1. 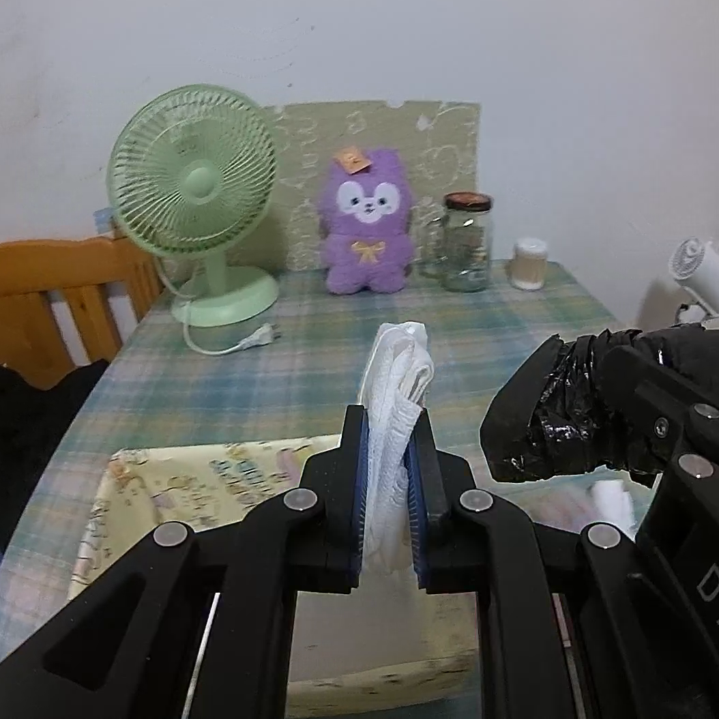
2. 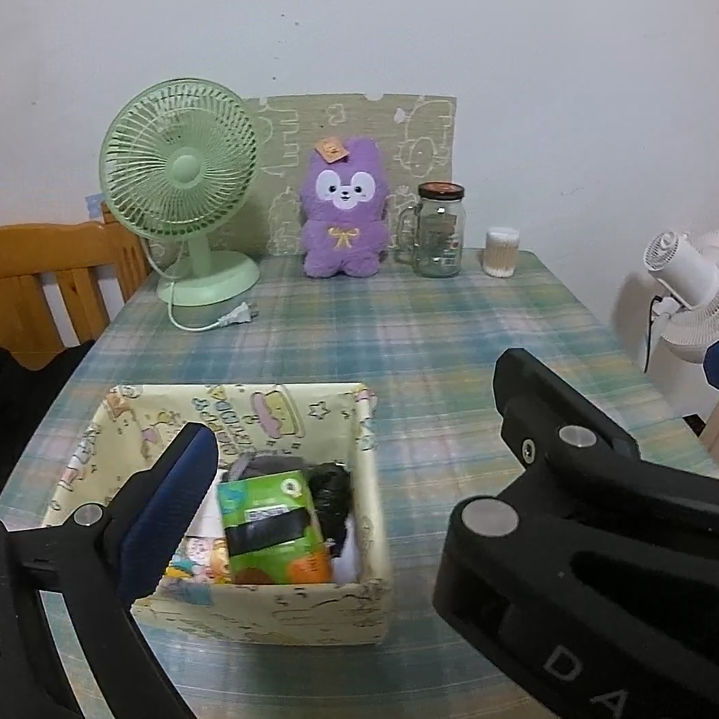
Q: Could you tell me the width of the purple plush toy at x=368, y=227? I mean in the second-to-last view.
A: 0.128 m
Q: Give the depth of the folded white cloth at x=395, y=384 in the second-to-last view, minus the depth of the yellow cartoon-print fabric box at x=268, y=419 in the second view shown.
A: -0.172 m
